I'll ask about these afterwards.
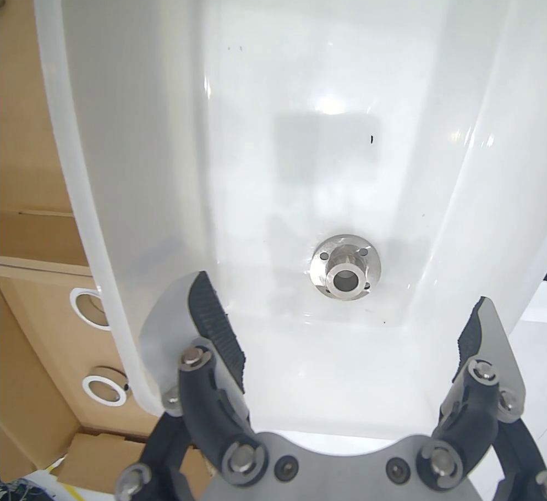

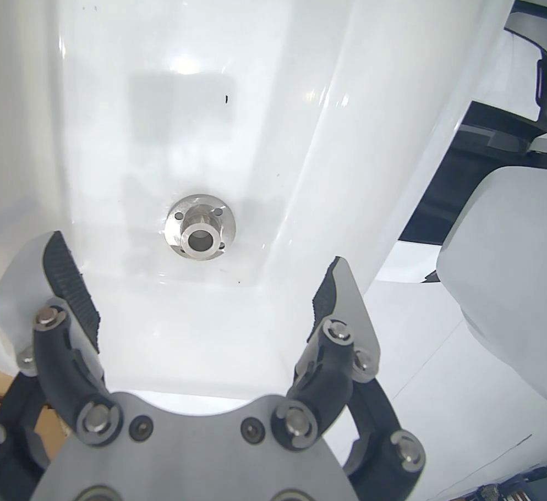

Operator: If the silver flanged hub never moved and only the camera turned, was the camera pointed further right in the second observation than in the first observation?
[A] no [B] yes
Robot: B
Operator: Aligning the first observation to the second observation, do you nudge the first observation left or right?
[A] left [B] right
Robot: A
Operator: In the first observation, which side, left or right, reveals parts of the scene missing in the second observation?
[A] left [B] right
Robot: A
